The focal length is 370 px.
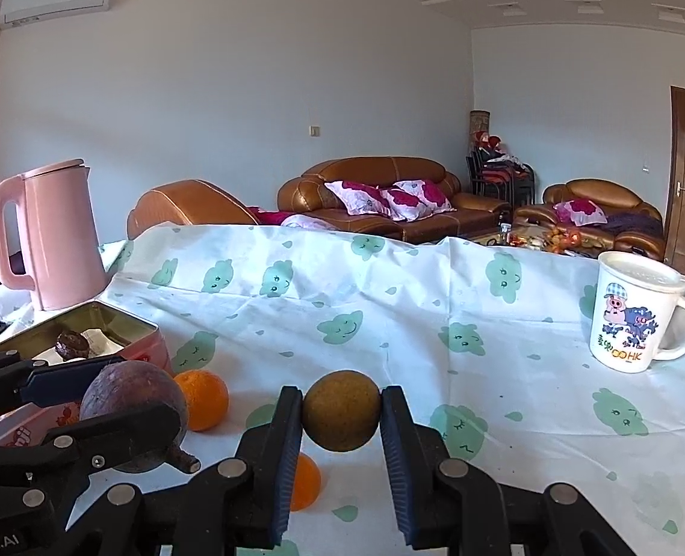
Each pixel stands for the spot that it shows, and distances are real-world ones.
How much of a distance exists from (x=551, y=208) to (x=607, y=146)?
46.18 inches

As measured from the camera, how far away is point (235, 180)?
264.6cm

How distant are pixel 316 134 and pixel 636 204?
3151mm

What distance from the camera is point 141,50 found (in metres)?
1.909

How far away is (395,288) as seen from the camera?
0.432 metres

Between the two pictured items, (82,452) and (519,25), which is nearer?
(82,452)

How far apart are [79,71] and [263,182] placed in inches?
66.49

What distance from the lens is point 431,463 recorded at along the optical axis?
0.079 meters

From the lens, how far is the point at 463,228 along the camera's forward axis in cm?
294.7

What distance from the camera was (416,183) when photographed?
320.0 cm

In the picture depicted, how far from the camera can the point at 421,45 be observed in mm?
3485

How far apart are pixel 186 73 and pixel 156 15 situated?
1.810 feet

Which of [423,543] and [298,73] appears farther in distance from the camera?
[298,73]

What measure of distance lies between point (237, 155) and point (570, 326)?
2663 millimetres

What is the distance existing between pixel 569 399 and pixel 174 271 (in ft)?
1.702

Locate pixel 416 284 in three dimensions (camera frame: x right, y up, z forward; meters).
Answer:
(0.086, -0.007, 0.426)

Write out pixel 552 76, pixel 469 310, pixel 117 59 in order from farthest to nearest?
pixel 552 76
pixel 117 59
pixel 469 310

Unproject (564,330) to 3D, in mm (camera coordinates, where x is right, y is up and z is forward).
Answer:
(245, -55, 353)

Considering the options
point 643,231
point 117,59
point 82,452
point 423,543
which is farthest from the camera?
point 643,231

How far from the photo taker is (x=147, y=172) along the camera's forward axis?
2.204m

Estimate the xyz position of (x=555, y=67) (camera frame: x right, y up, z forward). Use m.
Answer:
(2.487, 2.523, 3.299)

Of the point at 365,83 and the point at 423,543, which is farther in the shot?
the point at 365,83

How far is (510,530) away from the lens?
0.058 m
